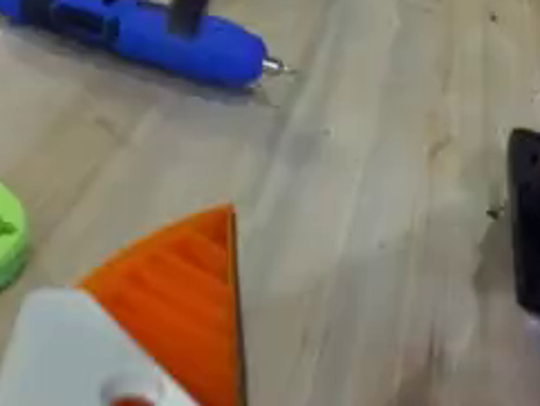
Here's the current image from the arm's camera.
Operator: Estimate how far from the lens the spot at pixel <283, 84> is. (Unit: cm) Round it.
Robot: That's 60 cm.
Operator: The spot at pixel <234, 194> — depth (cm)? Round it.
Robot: About 48 cm from the camera.
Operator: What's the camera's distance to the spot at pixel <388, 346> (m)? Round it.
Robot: Roughly 0.40 m.
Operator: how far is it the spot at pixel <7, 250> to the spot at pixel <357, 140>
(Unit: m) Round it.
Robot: I get 0.27 m.
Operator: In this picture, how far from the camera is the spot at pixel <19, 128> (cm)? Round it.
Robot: Looks like 48 cm.
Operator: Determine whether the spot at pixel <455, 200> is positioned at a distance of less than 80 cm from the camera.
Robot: Yes
